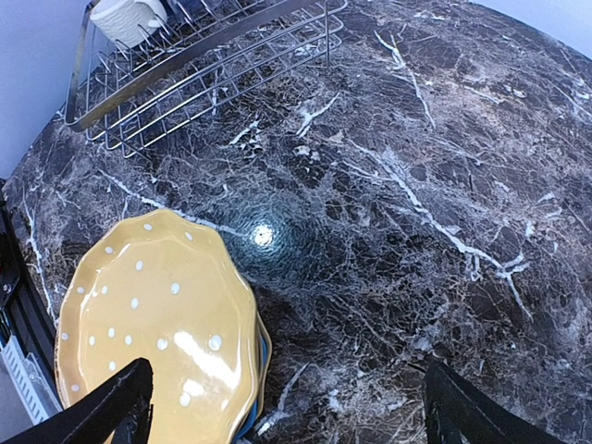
how far do the fingers have to go forward to get to the cream bird plate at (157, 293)

about 10.6 cm

Could you work out how far sideways the hand needs to shift to line up with the cream bird plate?

9.4 cm left

